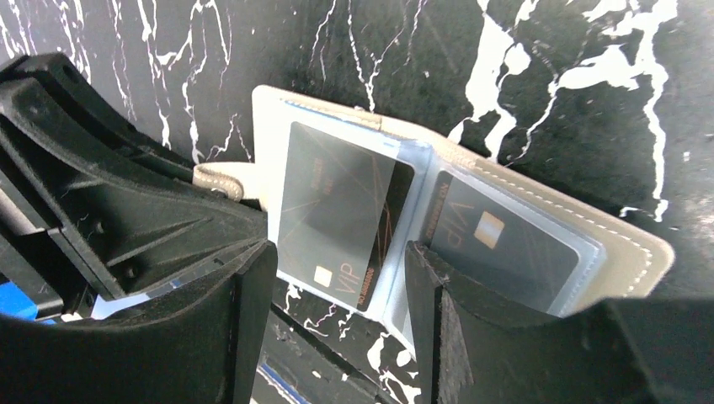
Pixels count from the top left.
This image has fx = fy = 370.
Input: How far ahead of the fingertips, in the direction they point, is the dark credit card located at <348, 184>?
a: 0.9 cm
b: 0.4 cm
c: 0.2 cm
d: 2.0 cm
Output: d
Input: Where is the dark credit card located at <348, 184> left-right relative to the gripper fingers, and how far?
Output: Right: 0.4 cm
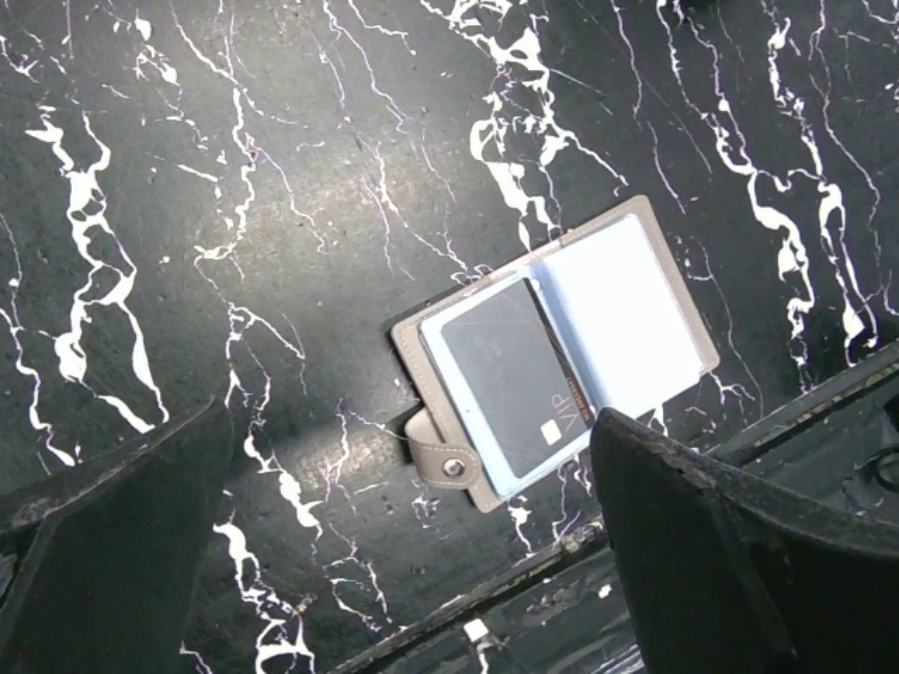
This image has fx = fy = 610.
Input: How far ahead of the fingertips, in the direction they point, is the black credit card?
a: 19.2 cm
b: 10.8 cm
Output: b
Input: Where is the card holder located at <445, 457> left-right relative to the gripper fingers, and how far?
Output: Right: 1.7 cm
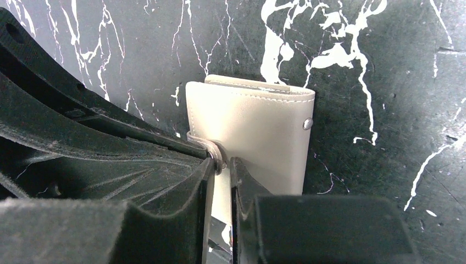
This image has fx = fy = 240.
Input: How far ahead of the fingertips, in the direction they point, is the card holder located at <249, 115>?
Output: 0.9 cm
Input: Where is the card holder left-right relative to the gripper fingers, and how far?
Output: Right: 1.7 cm
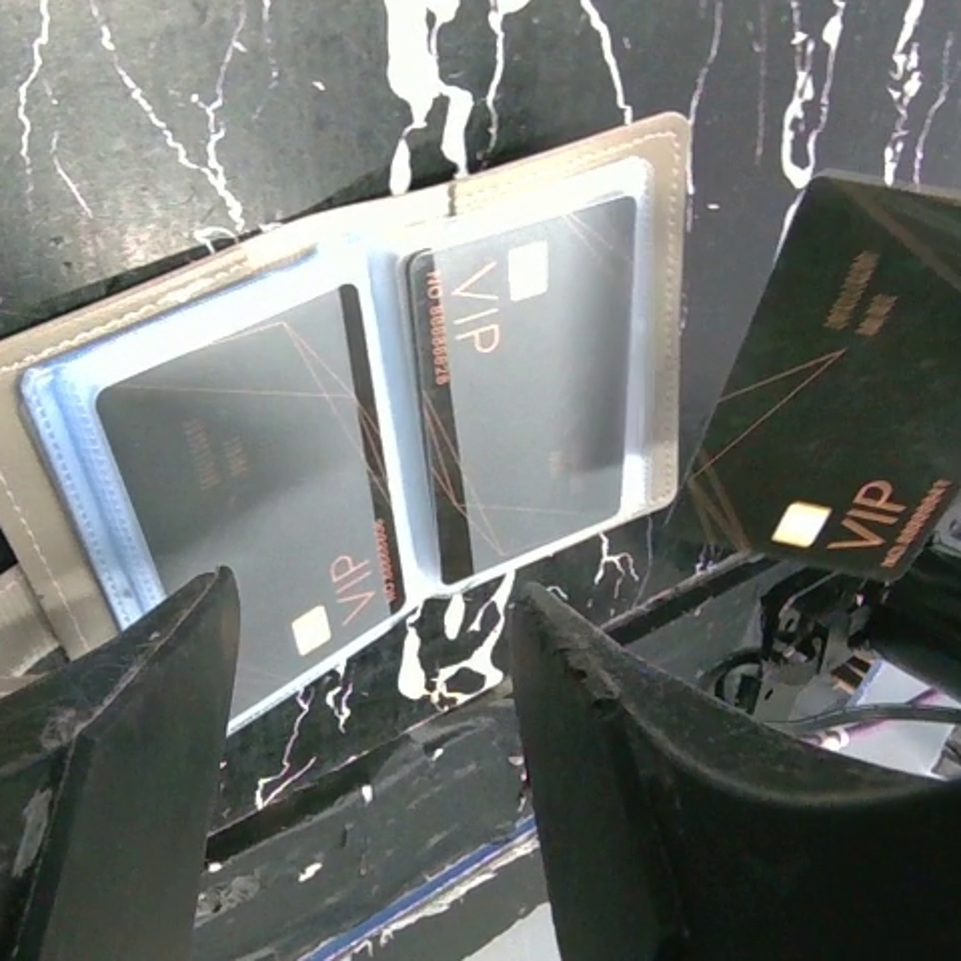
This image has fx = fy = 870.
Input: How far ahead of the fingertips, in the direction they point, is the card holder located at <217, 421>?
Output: 2.8 cm
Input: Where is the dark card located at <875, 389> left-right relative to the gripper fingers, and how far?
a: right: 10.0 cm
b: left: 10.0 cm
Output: a
